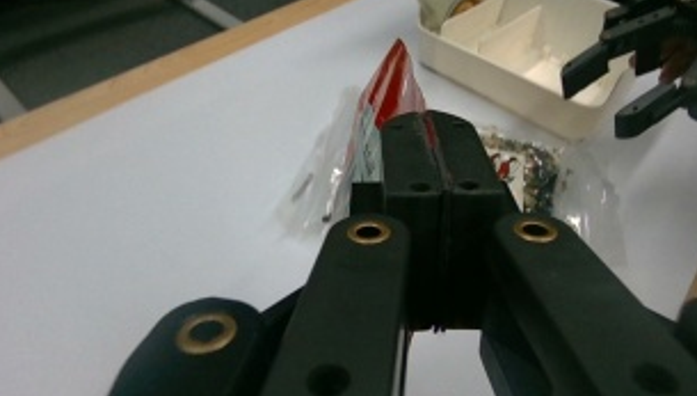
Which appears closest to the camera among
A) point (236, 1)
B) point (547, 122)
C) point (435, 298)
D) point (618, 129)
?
point (435, 298)

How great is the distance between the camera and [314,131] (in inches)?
19.04

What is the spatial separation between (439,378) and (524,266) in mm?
277

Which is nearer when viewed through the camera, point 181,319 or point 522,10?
point 181,319

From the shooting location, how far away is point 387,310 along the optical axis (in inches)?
2.43

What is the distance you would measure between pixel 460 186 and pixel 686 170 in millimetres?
491

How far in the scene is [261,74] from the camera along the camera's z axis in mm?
546

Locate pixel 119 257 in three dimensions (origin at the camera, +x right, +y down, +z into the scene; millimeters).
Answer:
(-167, 43, 382)

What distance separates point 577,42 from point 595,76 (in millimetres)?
253

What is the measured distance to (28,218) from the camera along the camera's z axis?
404 millimetres

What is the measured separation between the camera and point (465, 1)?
55.0cm

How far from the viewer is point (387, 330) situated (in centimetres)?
5.8

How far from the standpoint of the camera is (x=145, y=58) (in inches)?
68.31

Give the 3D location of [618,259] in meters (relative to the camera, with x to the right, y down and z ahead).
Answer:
(0.218, 0.050, 0.385)

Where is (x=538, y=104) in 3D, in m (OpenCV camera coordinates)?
(0.190, -0.094, 0.478)

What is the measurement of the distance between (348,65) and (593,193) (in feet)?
0.979

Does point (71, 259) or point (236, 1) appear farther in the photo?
point (236, 1)

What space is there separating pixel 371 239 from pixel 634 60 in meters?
0.356

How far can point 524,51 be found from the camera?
567mm

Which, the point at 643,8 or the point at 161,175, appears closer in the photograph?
the point at 643,8

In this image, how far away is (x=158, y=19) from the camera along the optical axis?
6.281 feet

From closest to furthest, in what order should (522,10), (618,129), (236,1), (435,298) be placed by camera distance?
(435,298) → (618,129) → (522,10) → (236,1)

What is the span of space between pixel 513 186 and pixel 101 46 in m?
1.761
